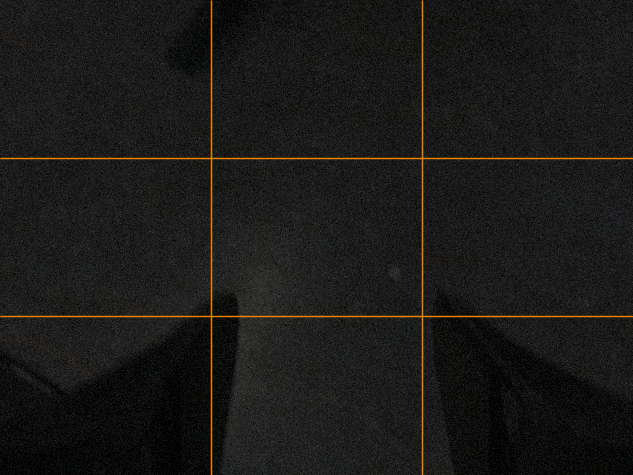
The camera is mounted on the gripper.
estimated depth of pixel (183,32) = 374 millimeters
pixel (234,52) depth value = 379 millimeters
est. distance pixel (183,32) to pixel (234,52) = 34 millimeters
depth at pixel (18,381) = 361 millimeters
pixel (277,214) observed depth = 351 millimeters
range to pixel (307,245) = 344 millimeters
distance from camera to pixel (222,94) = 375 millimeters
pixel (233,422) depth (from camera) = 332 millimeters
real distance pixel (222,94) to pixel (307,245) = 113 millimeters
